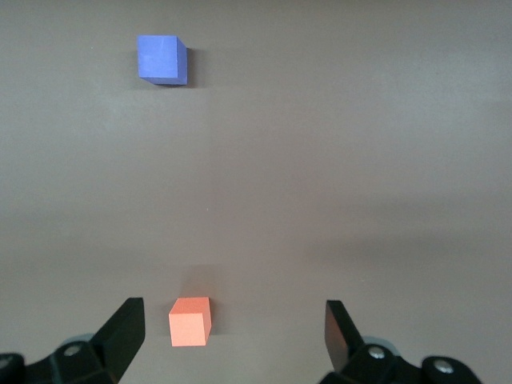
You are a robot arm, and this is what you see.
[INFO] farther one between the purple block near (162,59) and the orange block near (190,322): orange block
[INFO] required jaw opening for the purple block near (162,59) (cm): 8
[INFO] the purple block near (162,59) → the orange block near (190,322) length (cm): 43
